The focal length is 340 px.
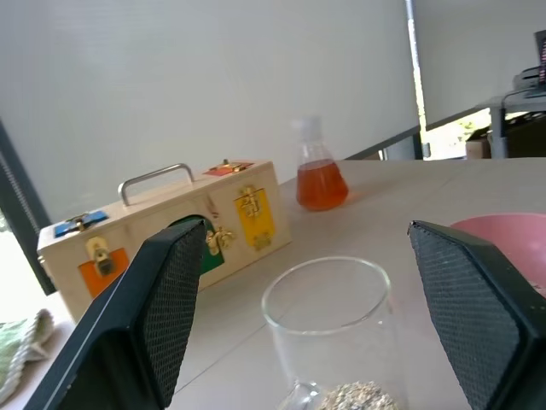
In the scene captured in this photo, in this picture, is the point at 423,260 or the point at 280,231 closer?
the point at 423,260

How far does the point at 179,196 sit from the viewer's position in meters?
0.399

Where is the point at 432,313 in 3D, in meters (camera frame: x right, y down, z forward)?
(0.044, 0.030, 0.094)

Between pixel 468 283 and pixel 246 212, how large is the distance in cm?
38.8

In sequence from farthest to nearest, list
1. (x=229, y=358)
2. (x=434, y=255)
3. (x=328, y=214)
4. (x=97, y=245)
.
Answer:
(x=328, y=214), (x=97, y=245), (x=229, y=358), (x=434, y=255)

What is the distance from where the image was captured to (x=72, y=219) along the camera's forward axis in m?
0.407

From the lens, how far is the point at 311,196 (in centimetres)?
58.6

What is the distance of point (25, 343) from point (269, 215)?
0.316 m

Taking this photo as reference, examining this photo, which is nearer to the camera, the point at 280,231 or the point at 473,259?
the point at 473,259

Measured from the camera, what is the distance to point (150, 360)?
0.063m

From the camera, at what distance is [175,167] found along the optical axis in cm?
44.5

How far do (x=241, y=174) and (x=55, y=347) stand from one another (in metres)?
0.294

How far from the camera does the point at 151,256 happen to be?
0.239 feet

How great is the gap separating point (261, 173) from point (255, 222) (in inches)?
2.62

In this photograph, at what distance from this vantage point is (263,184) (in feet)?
1.510

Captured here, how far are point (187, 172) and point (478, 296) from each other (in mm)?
418

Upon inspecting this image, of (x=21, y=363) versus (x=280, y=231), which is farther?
(x=280, y=231)

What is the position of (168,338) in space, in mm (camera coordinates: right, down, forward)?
(-22, 28, 71)

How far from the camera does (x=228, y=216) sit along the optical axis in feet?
1.434

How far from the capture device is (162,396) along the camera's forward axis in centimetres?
6.8

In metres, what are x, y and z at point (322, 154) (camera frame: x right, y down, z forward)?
(0.085, -0.091, 0.591)

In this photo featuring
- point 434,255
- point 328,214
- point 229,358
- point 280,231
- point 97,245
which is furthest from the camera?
point 328,214

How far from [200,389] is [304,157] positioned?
1.351 feet
